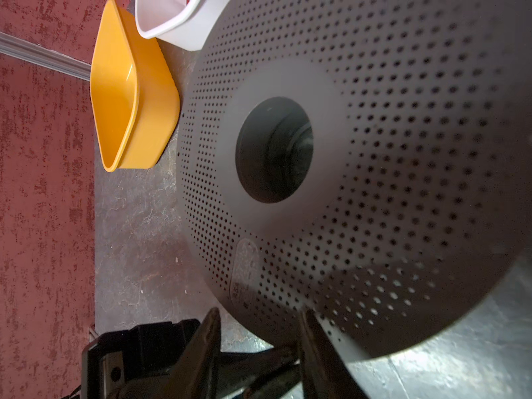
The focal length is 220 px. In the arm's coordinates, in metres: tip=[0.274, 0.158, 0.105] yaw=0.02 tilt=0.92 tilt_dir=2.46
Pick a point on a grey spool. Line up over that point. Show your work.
Grey spool: at (424, 85)
Where the gripper would land: (288, 304)
Gap right in the picture ≈ 0.059 m
Gap up in the picture ≈ 0.083 m
Picture right, in the arm's axes = (cos(yaw), sin(yaw)) = (cos(0.02), sin(0.02)) = (1.000, 0.020)
Picture up, in the arm's axes = (-sin(yaw), cos(yaw)) = (-0.020, 1.000)
Move = gap right × picture right + gap up × picture up = 0.059 × (1.000, 0.020) + 0.083 × (-0.020, 1.000) = (0.057, 0.084) m
New position = tip + move = (0.274, 0.158) + (0.057, 0.084) = (0.331, 0.242) m
Length of the move = √(0.057² + 0.084²) = 0.102 m
Lined up before the move (within 0.02 m)? 0.102 ≥ 0.02, so no
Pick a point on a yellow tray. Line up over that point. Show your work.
Yellow tray: at (136, 132)
Where the gripper would land: (288, 304)
Gap right in the picture ≈ -0.239 m
Gap up in the picture ≈ 0.138 m
Picture right, in the arm's axes = (cos(yaw), sin(yaw)) = (cos(0.02), sin(0.02)) = (1.000, 0.020)
Picture up, in the arm's axes = (-sin(yaw), cos(yaw)) = (-0.020, 1.000)
Move = gap right × picture right + gap up × picture up = -0.239 × (1.000, 0.020) + 0.138 × (-0.020, 1.000) = (-0.242, 0.133) m
New position = tip + move = (0.274, 0.158) + (-0.242, 0.133) = (0.032, 0.291) m
Length of the move = √((-0.242)² + 0.133²) = 0.276 m
Lined up before the move (within 0.02 m)? 0.276 ≥ 0.02, so no
